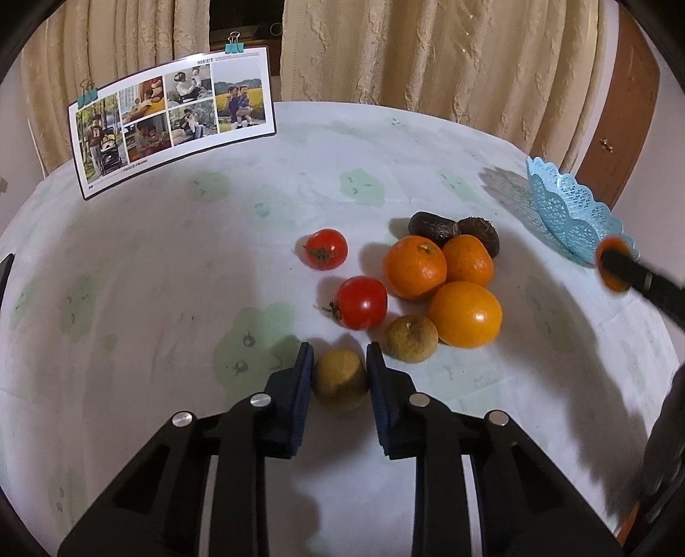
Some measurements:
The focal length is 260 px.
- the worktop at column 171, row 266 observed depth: 15.7 cm
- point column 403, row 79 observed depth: 51.5 cm
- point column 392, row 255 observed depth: 15.0 cm
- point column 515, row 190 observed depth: 30.5 cm
